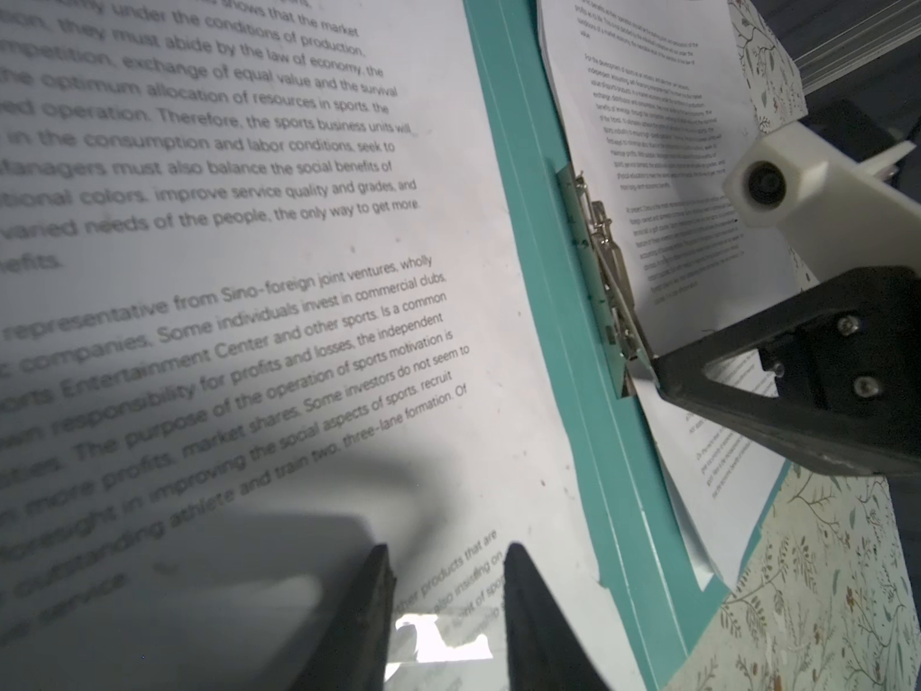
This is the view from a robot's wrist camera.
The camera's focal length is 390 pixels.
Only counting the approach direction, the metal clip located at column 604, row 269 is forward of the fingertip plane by 9.7 cm.
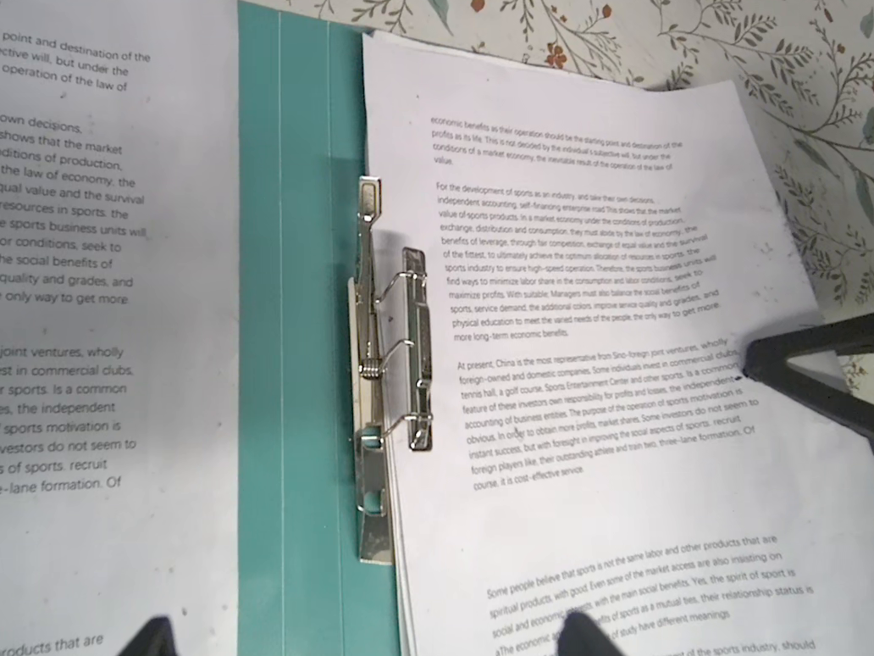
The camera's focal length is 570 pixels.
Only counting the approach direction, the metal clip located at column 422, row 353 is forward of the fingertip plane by 11.6 cm.
